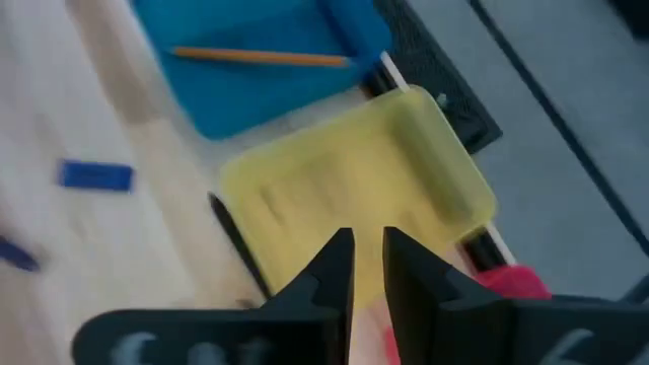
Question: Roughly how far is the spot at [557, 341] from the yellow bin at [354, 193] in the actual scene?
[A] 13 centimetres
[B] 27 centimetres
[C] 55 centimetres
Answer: B

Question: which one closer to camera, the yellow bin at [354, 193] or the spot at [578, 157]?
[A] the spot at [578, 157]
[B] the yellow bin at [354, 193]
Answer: B

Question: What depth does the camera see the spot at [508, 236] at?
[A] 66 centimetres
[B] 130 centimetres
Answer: B

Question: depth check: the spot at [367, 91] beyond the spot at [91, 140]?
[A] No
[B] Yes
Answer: B

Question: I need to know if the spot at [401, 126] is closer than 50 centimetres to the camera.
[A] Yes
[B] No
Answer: A

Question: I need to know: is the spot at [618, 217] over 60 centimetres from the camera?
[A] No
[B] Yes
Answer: B

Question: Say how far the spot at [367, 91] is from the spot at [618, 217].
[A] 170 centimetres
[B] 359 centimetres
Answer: A

